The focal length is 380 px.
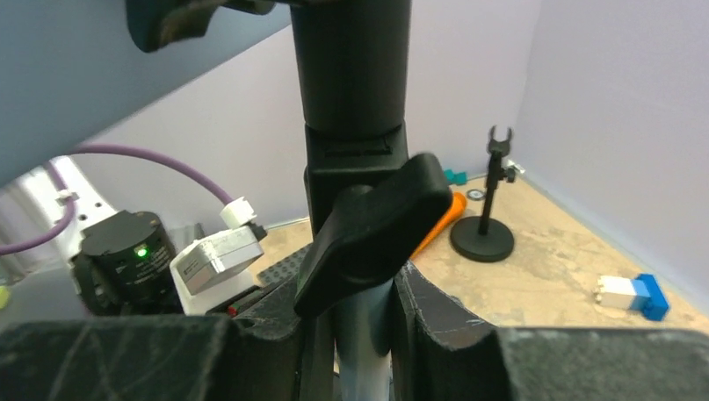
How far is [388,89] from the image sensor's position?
8.9cm

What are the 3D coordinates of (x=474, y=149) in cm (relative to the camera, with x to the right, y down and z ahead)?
(28.5, -12.0, 89.4)

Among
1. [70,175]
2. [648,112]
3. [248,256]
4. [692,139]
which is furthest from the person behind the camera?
[648,112]

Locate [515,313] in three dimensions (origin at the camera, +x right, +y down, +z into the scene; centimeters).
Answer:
(23.8, 16.7, 55.1)

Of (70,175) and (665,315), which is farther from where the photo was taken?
(665,315)

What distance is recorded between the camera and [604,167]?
67.6cm

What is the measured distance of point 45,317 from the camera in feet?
1.976

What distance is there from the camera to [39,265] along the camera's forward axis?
0.694 m

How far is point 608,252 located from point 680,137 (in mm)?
212

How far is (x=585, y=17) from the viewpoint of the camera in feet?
2.157

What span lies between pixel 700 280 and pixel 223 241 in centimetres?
68.3

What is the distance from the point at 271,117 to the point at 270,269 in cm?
27.1

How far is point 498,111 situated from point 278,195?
0.524m

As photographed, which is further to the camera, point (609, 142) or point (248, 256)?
point (609, 142)

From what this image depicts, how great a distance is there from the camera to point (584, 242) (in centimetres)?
66.4

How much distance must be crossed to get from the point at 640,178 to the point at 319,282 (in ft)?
2.376

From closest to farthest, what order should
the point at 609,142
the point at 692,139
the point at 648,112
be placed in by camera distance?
the point at 692,139 < the point at 648,112 < the point at 609,142

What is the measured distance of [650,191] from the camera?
60.2 centimetres

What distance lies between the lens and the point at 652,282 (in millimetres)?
540

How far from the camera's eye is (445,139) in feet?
2.782

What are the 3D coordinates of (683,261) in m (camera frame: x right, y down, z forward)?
(0.513, 0.094, 0.568)

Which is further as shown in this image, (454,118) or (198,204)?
(454,118)

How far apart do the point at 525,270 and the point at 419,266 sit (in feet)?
0.576
